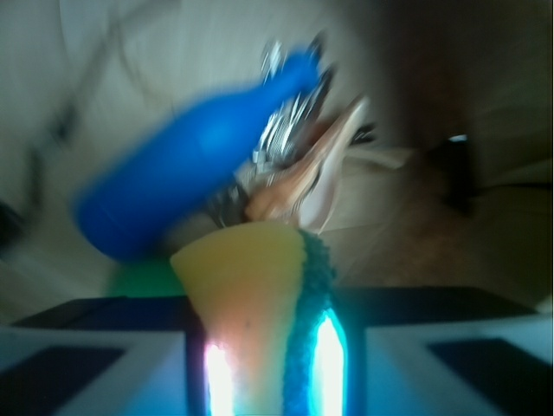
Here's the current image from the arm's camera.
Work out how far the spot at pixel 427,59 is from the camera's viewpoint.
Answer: 12.3 centimeters
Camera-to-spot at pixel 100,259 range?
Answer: 13.3 centimeters
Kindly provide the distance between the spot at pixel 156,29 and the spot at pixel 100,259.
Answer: 10.5 centimeters
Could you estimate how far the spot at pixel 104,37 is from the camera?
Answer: 10.8 centimeters
